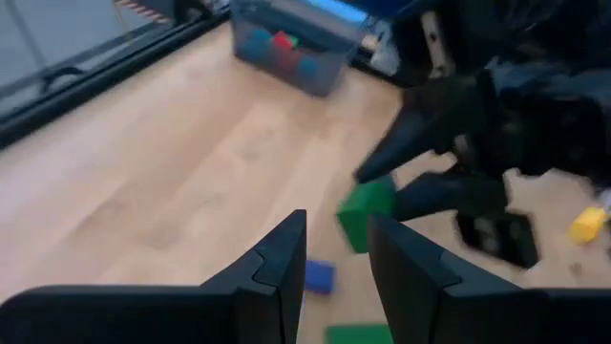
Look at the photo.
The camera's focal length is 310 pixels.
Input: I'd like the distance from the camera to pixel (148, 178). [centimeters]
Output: Around 31.7 cm
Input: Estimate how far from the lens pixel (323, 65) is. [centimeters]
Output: Around 46.5 cm
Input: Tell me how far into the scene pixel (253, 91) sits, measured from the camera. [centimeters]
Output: Around 46.1 cm
